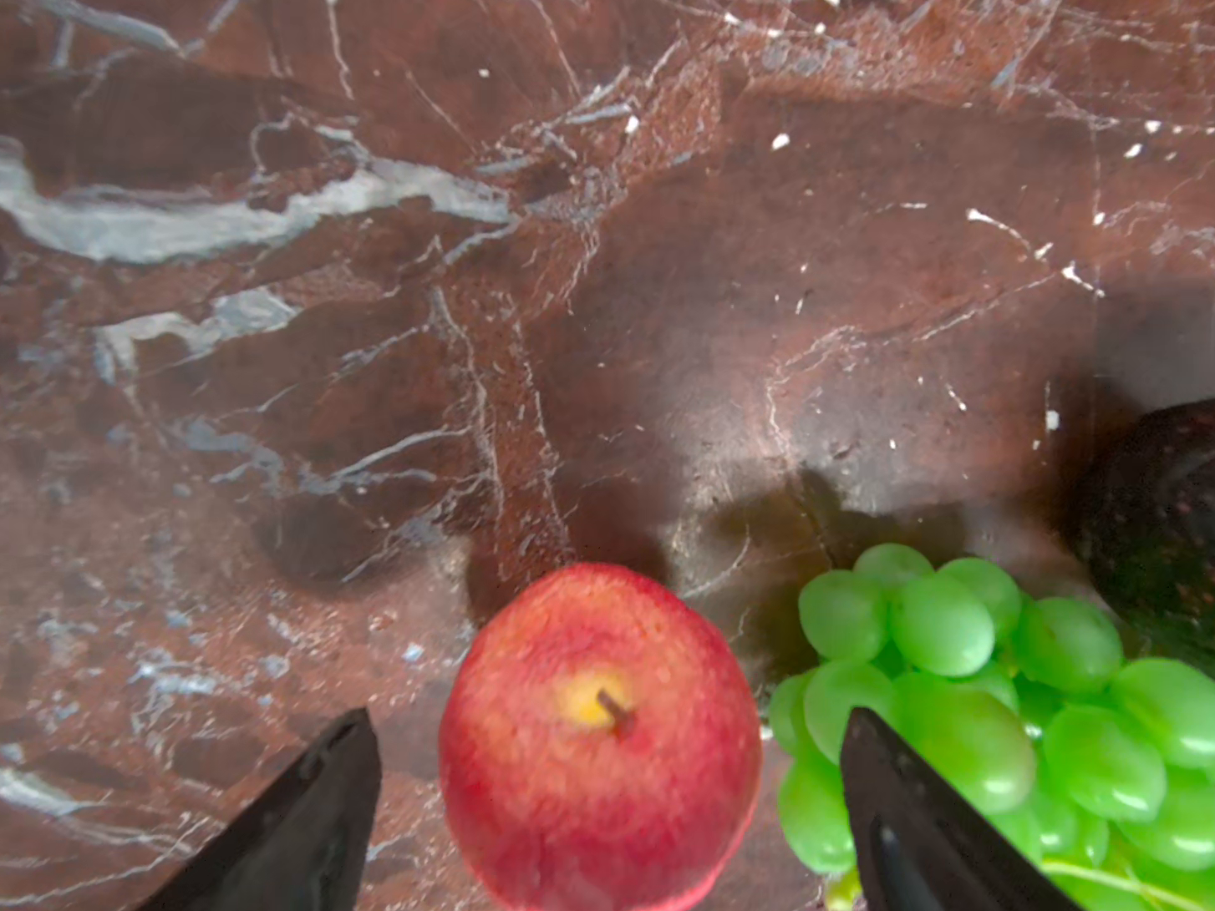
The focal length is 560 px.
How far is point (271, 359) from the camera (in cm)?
11.0
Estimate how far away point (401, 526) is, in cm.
12.3
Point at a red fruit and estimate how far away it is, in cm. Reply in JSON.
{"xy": [600, 747], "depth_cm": 8.9}
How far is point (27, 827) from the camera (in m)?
0.13
